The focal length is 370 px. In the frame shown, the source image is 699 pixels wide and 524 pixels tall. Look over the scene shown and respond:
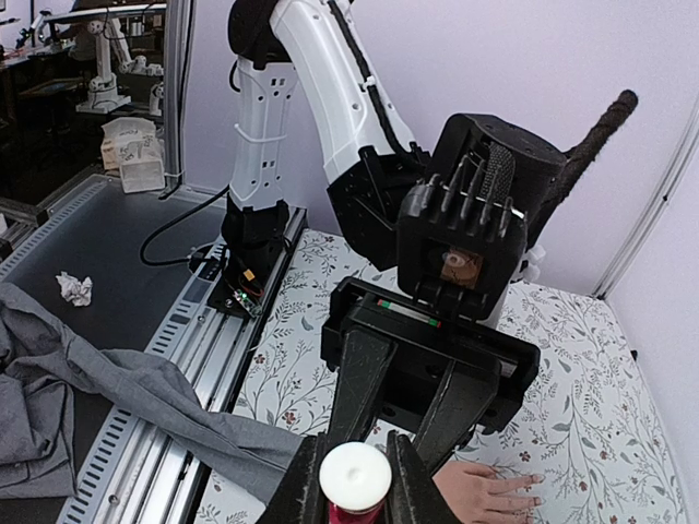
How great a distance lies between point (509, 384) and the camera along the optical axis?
6.00 inches

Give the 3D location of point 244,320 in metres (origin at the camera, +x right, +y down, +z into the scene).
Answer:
(-0.152, 0.086, 0.510)

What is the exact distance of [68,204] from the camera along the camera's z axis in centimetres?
62.5

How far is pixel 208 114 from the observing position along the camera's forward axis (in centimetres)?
65.4

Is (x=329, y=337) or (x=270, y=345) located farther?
(x=270, y=345)

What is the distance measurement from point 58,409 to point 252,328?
287 millimetres

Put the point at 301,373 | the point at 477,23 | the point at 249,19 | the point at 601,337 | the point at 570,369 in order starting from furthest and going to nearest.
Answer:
the point at 601,337, the point at 570,369, the point at 477,23, the point at 301,373, the point at 249,19

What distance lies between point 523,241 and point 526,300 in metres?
0.661

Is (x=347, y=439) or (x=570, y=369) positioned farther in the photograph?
(x=570, y=369)

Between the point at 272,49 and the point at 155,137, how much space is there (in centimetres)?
55.9

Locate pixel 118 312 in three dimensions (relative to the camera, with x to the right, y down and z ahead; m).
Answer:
(-0.337, 0.077, 0.464)

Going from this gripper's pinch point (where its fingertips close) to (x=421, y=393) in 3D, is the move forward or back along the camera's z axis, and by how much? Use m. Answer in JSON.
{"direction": "forward", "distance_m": 0.066}

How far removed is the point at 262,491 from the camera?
1.040ft

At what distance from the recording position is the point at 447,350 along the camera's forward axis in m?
0.144

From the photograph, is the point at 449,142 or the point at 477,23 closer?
the point at 449,142

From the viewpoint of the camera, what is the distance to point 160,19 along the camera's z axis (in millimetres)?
690

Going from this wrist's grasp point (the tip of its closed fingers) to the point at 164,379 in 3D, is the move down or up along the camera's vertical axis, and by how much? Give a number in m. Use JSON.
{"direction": "down", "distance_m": 0.071}

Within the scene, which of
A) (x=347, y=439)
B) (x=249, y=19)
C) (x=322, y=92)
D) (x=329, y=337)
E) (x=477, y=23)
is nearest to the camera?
(x=347, y=439)

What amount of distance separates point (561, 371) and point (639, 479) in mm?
233

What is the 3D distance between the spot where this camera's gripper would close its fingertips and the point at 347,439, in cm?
3.0

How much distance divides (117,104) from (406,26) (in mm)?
1067

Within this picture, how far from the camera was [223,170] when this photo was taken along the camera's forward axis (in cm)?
72.6

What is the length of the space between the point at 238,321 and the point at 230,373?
89 millimetres

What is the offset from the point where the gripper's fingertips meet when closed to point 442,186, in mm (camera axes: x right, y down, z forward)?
(23, -72, 3)

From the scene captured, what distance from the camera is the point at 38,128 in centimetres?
235.1

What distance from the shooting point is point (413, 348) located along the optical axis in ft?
0.480

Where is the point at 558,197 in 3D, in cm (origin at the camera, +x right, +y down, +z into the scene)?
(6.8, -2.0, 10.7)
